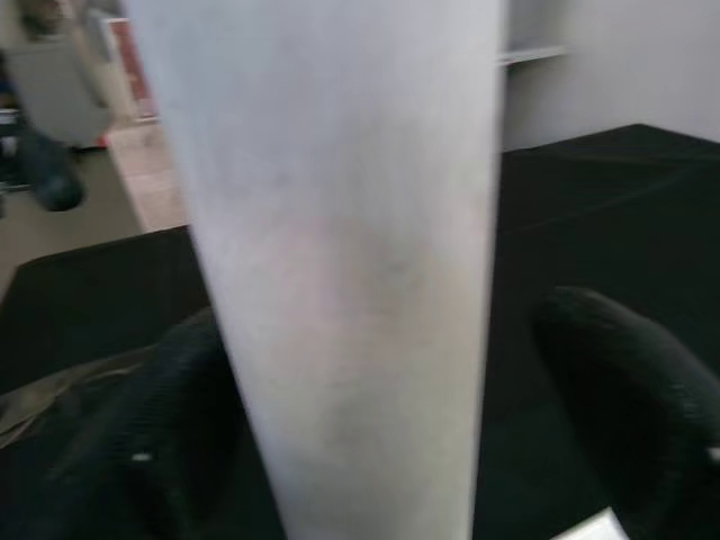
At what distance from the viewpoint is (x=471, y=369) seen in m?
0.07

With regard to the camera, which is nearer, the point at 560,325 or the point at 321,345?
the point at 321,345

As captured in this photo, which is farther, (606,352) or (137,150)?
(137,150)

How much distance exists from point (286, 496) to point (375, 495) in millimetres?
15

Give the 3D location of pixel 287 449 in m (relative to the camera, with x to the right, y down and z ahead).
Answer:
(-0.011, 0.028, 0.069)

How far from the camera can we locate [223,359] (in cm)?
7.1

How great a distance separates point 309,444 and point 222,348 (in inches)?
0.80

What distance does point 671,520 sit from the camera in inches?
2.42

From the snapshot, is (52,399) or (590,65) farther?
(590,65)

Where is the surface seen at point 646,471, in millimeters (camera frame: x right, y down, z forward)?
(40, 29, 63)

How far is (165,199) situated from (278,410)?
27.09 inches

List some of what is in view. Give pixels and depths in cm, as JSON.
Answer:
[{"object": "leg", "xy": [336, 281], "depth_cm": 5.5}]

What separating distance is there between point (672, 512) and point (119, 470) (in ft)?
0.24

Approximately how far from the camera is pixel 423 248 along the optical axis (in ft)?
0.18

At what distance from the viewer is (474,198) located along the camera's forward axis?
0.183ft

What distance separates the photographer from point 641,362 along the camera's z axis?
0.07 m

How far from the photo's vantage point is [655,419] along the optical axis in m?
0.06

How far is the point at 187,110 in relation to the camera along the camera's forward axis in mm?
52
